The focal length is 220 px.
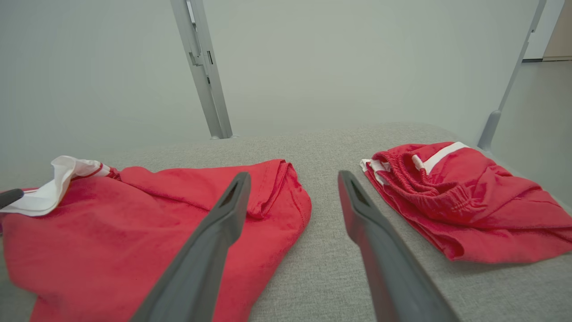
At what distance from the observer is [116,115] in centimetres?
69.7

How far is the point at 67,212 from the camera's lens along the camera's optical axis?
0.796 feet

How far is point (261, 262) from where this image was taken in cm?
17.7

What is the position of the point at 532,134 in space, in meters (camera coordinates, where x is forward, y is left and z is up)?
(0.895, -1.059, 0.112)

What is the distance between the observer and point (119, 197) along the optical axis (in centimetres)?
24.9

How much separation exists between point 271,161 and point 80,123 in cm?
77.2

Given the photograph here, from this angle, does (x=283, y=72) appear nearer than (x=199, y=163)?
No

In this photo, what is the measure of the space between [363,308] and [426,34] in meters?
0.744

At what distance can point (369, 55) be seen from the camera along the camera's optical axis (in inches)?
25.25

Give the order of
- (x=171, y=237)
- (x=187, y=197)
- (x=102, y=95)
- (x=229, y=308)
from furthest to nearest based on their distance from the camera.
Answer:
(x=102, y=95) → (x=187, y=197) → (x=171, y=237) → (x=229, y=308)

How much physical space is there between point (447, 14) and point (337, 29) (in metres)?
0.316

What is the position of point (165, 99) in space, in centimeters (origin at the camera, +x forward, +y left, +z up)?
(68.3, 37.2, 19.0)

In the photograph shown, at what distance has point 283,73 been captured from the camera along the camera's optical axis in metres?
0.652

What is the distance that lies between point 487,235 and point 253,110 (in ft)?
2.074

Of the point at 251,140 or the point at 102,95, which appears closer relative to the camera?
the point at 251,140

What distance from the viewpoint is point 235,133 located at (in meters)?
0.744

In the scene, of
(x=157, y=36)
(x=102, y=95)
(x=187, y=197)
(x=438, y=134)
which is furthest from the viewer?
(x=102, y=95)

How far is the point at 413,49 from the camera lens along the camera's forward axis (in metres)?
0.639

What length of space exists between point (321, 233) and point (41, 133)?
1.005 meters

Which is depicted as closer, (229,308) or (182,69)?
(229,308)

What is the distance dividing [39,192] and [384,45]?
78.7 cm

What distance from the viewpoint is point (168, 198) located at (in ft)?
0.858

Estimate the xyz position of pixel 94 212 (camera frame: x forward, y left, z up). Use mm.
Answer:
(233, 207, -57)
